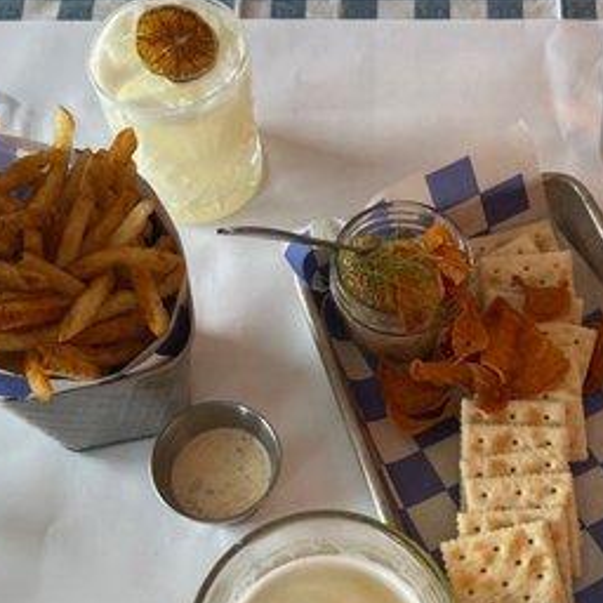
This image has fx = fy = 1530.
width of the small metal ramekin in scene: 2.5 inches
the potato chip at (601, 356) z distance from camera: 30.4 inches
